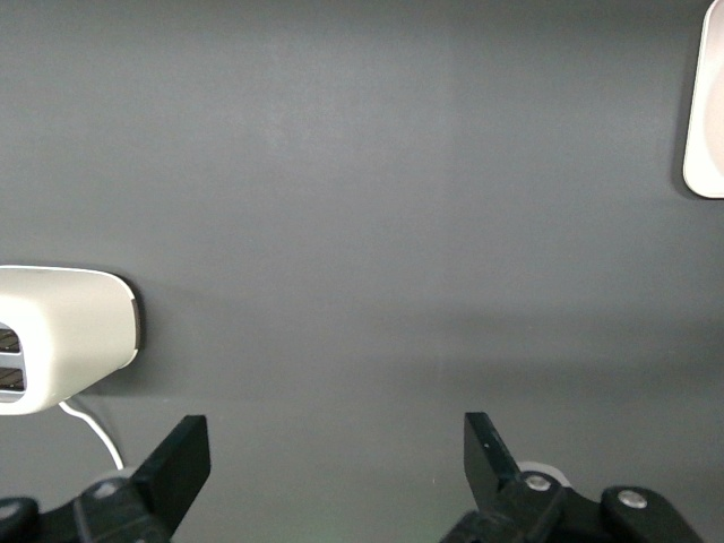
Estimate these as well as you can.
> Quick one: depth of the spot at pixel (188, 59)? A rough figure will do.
about 522 mm
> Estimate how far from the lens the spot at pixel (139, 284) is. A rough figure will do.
about 579 mm
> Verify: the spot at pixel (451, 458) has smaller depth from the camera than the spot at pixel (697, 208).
nope
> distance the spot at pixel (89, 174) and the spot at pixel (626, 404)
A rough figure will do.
about 744 mm
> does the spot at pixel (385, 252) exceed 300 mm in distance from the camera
yep
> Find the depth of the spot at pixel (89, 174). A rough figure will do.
about 558 mm
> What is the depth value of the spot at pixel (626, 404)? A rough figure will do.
about 551 mm
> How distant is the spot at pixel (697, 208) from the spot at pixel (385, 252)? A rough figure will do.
about 366 mm
